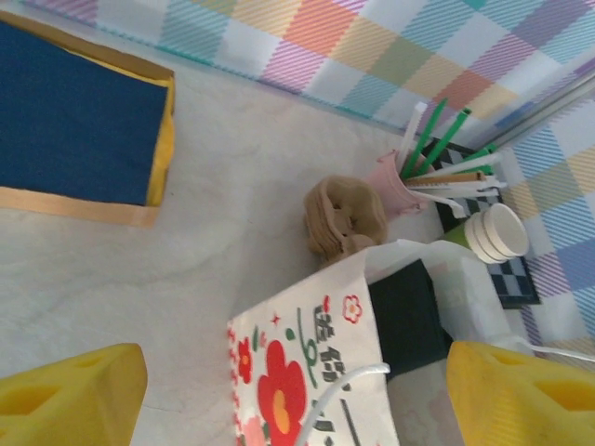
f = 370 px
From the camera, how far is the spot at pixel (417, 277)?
28.3 cm
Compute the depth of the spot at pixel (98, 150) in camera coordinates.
41.0 cm
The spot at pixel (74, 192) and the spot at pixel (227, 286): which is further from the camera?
The spot at pixel (227, 286)
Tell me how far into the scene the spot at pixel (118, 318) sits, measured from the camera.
38.2 cm
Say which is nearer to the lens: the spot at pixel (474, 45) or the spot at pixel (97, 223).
The spot at pixel (97, 223)
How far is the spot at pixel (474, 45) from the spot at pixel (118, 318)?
70.4 cm
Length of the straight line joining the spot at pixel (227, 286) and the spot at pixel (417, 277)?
25.2 cm
